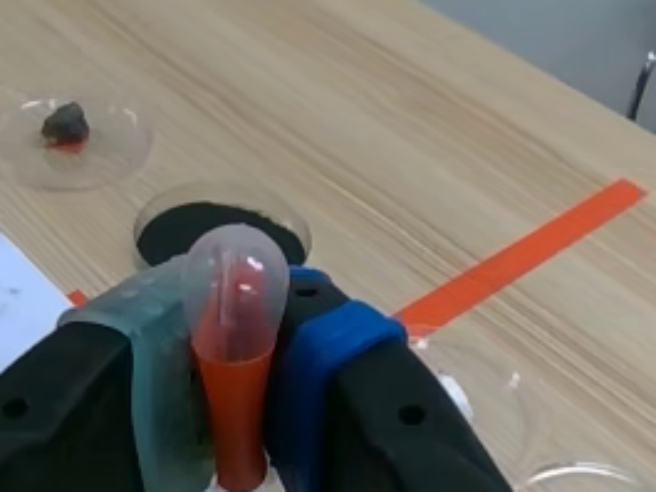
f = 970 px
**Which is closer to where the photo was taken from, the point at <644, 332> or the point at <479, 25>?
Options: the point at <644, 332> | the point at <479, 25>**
the point at <644, 332>

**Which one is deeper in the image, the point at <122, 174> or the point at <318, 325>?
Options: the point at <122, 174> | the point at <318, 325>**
the point at <122, 174>

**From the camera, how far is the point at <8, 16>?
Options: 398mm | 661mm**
661mm

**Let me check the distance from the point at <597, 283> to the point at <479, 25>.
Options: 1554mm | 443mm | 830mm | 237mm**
830mm

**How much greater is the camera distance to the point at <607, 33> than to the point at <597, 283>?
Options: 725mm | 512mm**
725mm

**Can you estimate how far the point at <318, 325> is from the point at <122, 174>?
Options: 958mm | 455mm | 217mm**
455mm

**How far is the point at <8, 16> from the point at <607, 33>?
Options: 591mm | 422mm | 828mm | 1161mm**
828mm

